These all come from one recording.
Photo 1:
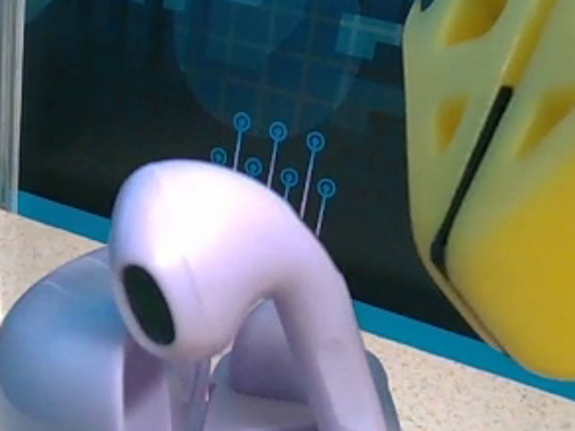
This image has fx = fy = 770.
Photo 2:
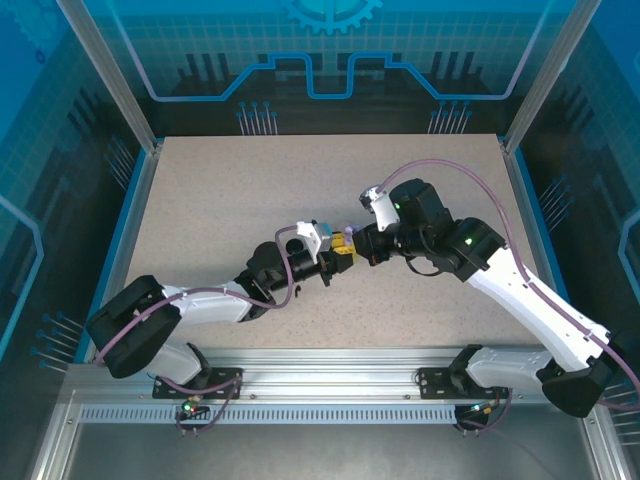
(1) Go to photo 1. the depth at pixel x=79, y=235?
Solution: 28.7 inches
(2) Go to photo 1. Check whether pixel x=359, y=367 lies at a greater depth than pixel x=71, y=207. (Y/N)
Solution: N
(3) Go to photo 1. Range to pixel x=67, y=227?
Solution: 31.5 inches
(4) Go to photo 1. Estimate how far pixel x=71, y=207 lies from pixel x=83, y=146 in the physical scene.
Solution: 2.8 inches
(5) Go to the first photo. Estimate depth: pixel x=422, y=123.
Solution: 2.9 inches
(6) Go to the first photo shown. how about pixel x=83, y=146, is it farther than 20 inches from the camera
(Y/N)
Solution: Y
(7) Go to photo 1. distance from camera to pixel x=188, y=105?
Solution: 28.7 inches
